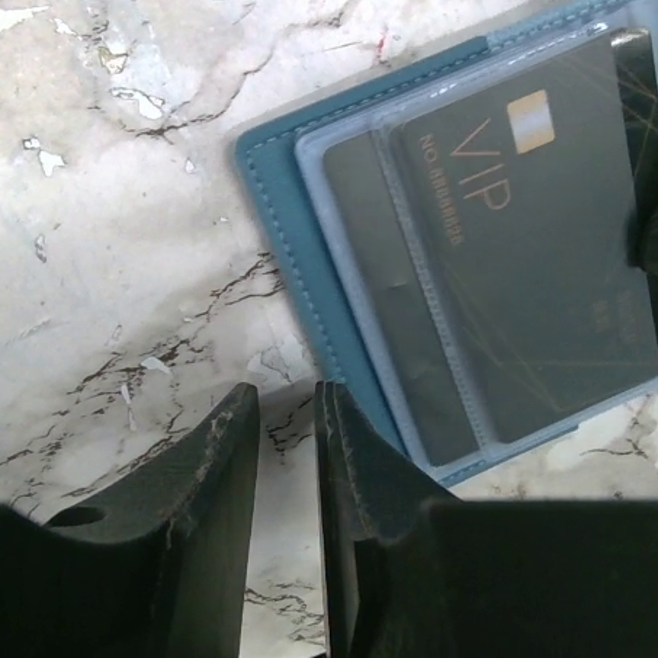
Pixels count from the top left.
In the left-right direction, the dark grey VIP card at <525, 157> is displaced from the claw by 52 mm right.
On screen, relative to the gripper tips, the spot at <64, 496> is lower.
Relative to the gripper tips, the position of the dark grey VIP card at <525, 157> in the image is higher.
